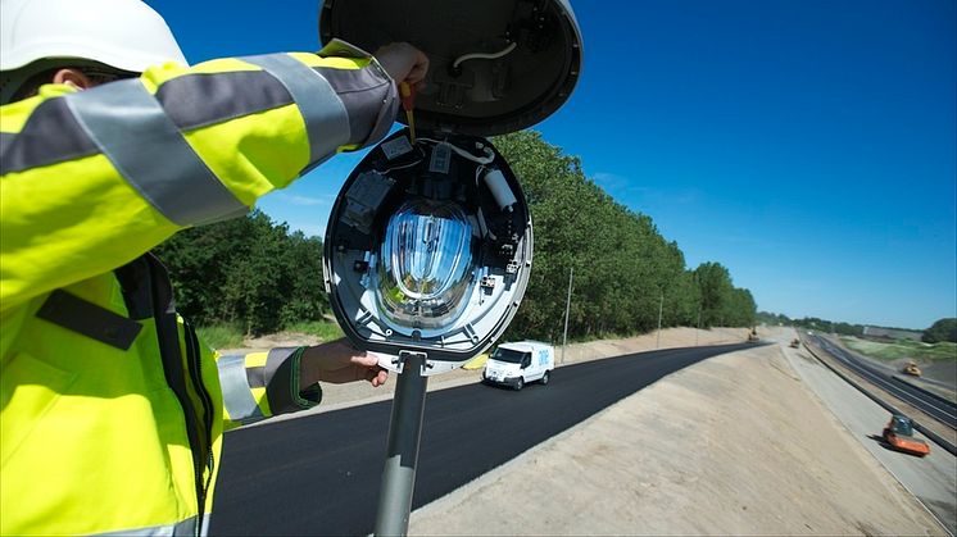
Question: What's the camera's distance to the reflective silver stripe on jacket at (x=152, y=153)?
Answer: 69.2 centimeters

